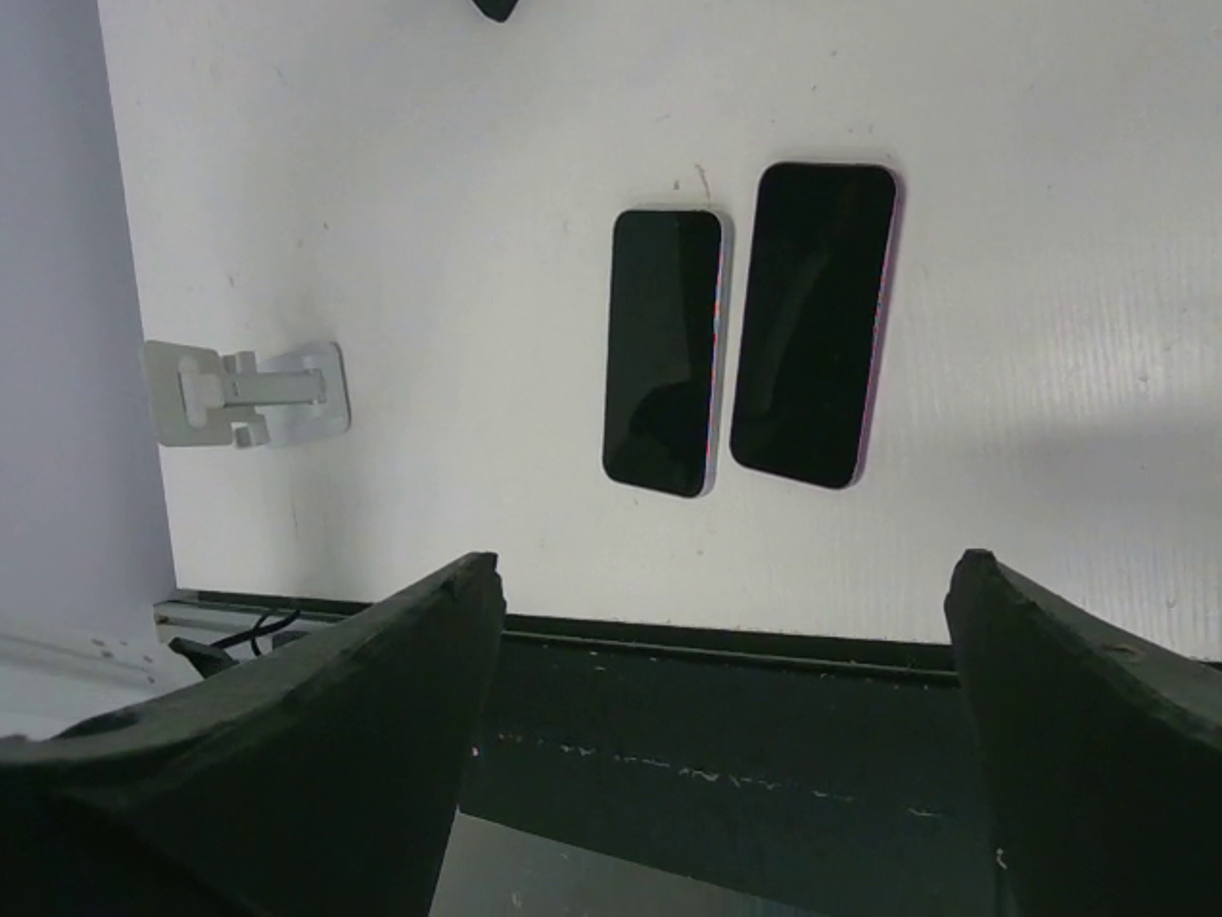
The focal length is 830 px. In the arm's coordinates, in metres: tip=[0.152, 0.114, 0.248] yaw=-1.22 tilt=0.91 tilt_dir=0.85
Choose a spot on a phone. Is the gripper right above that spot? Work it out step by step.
Phone: pixel (825, 206)
Where the gripper would land: (1025, 452)
Error right in the image ≈ -0.090 m
Error up in the image ≈ 0.109 m
Image right, in the arm's axes = (cos(yaw), sin(yaw)) = (cos(-1.22), sin(-1.22)) = (0.344, -0.939)
Image up, in the arm's axes = (-sin(yaw), cos(yaw)) = (0.939, 0.344)
Move = error right · image right + error up · image up = -0.090 · (0.344, -0.939) + 0.109 · (0.939, 0.344) = (0.071, 0.122) m
Target = tip + move = (0.152, 0.114) + (0.071, 0.122) = (0.223, 0.236) m
Length of the move = √(0.071² + 0.122²) = 0.141 m
Lined up (within 0.02 m)? 0.141 ≥ 0.02, so no
